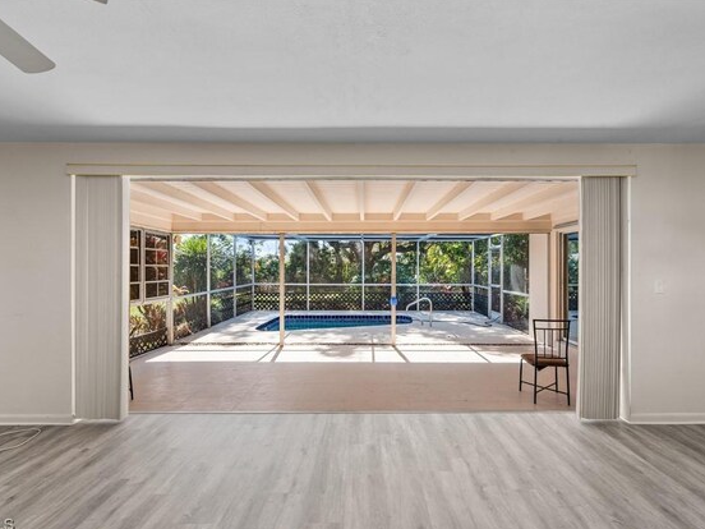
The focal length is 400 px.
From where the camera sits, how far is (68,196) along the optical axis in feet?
11.5

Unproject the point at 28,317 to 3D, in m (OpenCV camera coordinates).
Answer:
(-2.89, 0.47, 3.45)

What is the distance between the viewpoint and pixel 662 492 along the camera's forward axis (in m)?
2.55

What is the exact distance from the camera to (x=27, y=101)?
263 cm

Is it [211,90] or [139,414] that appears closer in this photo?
[211,90]

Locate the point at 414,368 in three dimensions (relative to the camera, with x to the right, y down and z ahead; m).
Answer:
(0.84, 1.42, 5.52)

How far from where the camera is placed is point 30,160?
348 centimetres

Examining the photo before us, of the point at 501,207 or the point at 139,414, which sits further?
the point at 501,207

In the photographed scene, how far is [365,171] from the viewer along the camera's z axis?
3667 mm

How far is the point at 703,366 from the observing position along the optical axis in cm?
371

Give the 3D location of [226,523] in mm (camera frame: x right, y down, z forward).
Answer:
(-686, 1407, 2145)

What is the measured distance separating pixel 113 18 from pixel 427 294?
1085 centimetres

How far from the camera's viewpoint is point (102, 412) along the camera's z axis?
11.5 feet

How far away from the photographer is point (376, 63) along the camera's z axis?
2.18m

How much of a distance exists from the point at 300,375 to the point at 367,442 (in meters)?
2.14

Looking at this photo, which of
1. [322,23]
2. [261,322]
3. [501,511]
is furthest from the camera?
[261,322]

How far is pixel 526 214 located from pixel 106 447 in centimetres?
713

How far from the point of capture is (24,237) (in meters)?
3.47

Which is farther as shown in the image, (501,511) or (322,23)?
(501,511)

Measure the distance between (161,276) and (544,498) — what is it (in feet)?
22.0

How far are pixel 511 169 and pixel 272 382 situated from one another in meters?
3.48

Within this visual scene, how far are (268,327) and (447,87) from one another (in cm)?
799

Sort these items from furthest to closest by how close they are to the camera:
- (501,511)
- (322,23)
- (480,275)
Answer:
(480,275), (501,511), (322,23)
